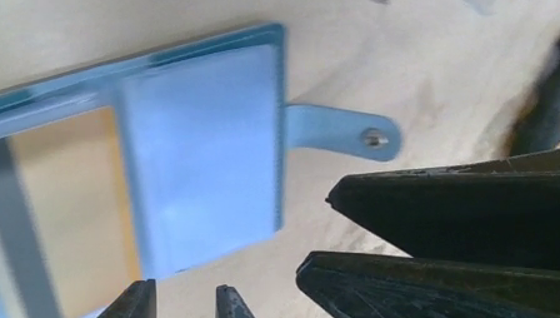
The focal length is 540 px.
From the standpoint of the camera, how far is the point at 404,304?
0.464 ft

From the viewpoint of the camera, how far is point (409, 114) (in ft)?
1.016

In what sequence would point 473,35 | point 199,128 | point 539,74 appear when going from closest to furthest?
point 199,128 → point 473,35 → point 539,74

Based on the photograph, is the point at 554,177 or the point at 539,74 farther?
the point at 539,74

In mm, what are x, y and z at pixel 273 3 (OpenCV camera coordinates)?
(-4, -61, 218)

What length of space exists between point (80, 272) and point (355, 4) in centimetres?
16.3

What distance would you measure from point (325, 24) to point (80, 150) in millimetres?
119

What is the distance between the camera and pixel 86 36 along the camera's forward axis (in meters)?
0.175

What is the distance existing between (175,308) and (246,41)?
0.132 m

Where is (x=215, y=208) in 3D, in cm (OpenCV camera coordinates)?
(-2.8, 2.1, 22.9)

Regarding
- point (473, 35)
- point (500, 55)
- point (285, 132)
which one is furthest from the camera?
point (500, 55)

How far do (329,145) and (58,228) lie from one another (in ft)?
0.415

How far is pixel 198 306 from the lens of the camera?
0.267 meters

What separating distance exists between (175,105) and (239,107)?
2.7cm

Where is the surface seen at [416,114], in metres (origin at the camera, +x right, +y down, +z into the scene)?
(0.075, -0.024, 0.314)

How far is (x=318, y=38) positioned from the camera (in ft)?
0.792

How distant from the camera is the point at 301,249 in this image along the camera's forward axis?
0.301 meters

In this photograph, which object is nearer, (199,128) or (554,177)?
(554,177)

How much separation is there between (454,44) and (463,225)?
0.160 meters

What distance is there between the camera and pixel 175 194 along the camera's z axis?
213 millimetres

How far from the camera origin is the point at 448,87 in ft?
1.052

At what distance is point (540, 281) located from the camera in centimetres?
12.8

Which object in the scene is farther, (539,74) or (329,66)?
(539,74)
